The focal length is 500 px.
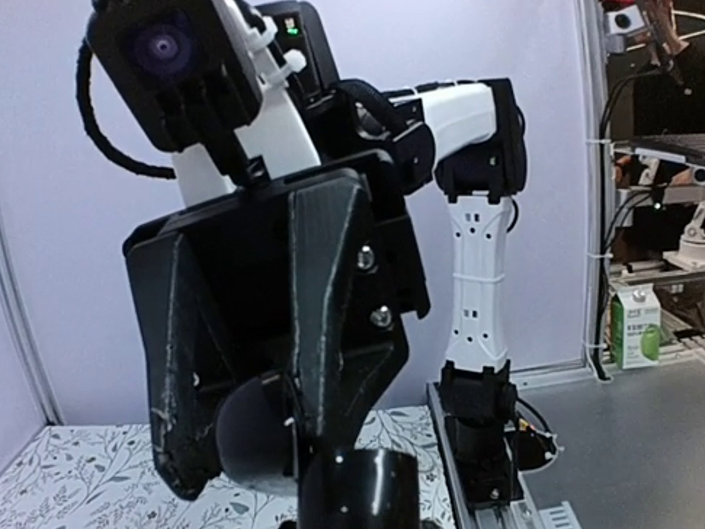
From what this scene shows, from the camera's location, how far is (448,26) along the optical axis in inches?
26.21

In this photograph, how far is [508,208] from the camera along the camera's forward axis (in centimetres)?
49.5

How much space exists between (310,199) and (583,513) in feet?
1.697

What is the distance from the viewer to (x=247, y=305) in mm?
167

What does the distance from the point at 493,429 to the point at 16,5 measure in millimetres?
1012

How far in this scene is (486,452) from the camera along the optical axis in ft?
1.829

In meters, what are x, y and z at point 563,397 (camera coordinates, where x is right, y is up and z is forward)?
(0.329, -0.204, 0.705)

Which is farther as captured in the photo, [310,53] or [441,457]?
[441,457]

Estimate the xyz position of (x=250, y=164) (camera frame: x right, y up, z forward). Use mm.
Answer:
(-34, 34, 164)

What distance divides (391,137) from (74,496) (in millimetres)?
663

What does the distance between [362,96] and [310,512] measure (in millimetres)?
221

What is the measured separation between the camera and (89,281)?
77.9 cm

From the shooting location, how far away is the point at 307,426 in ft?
0.300

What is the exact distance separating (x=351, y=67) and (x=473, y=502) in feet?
1.973

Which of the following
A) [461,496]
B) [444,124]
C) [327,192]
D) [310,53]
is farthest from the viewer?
[461,496]

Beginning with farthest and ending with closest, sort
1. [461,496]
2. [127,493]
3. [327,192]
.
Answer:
[127,493], [461,496], [327,192]

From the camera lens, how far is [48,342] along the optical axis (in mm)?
810

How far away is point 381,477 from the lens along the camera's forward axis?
70 millimetres

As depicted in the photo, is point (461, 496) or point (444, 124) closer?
point (444, 124)

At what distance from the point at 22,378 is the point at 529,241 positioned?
3.084 ft

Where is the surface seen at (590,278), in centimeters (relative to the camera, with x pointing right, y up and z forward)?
(39.0, -1.9, 74.9)

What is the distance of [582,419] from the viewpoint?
0.643 metres

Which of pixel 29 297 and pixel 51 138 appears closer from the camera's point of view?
pixel 51 138
